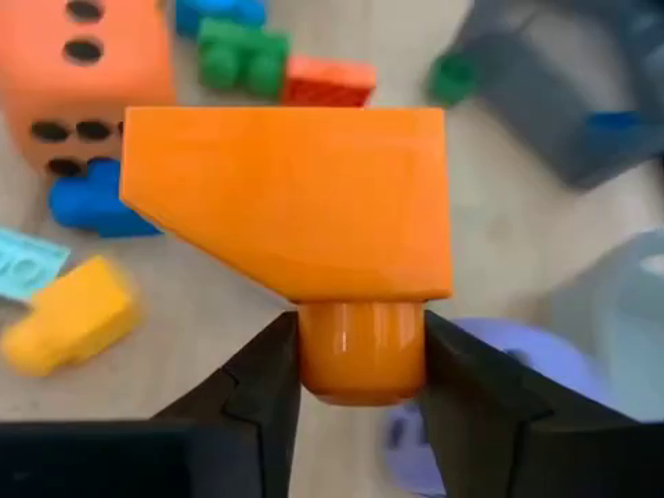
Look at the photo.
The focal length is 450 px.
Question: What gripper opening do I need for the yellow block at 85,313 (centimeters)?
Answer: 3.8 centimeters

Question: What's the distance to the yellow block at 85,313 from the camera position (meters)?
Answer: 0.208 meters

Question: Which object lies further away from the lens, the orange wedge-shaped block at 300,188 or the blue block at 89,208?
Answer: the blue block

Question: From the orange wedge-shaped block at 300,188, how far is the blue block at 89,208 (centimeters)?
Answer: 18.4 centimeters

